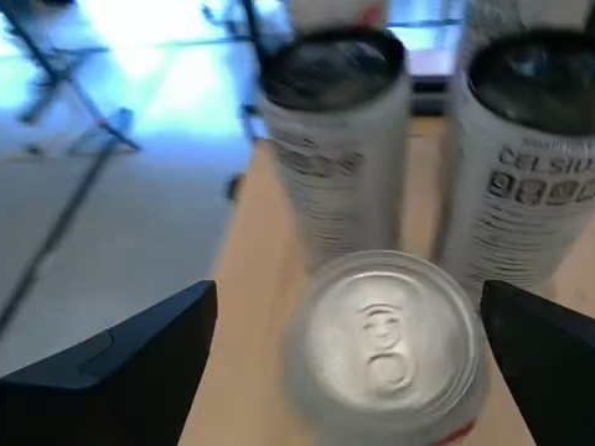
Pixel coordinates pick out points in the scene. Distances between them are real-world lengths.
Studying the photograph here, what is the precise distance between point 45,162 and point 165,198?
78.6 centimetres

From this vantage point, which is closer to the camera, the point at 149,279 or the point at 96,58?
the point at 149,279

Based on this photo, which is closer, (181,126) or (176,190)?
(176,190)

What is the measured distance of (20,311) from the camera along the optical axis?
1.497 metres

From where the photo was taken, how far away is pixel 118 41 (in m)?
2.758

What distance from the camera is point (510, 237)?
135 millimetres

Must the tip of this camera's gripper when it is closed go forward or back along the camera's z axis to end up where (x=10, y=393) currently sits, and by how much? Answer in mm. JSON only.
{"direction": "back", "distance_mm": 64}

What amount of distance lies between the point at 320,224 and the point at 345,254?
0.024 meters

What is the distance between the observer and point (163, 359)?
0.078 m

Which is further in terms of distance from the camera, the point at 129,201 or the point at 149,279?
the point at 129,201

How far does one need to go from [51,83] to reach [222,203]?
1694 mm

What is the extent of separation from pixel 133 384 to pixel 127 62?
9.503ft

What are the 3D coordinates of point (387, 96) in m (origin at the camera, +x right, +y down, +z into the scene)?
(0.029, -0.041, 0.130)

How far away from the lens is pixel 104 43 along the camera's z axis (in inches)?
108.86

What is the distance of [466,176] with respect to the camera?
133 mm

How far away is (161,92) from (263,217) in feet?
7.364

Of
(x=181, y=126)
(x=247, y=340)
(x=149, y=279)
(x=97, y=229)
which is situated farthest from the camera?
(x=181, y=126)

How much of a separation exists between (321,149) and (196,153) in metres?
1.881

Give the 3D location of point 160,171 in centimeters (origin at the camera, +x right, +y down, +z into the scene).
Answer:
(-63.5, -23.8, 187.8)

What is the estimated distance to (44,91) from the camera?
2.495m

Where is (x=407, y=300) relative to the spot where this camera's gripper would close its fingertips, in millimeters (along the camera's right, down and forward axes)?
(23, 5, 21)

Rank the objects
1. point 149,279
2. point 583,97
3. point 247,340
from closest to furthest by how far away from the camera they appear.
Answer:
1. point 583,97
2. point 247,340
3. point 149,279

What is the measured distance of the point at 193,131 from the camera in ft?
6.667

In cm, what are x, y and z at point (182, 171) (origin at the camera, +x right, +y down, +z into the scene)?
(-52.5, -23.6, 185.6)

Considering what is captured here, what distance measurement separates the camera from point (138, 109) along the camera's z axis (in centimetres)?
222.5

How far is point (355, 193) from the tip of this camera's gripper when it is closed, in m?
0.054

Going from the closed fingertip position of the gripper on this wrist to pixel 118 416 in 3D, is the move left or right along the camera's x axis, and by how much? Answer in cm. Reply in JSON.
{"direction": "left", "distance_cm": 4.2}
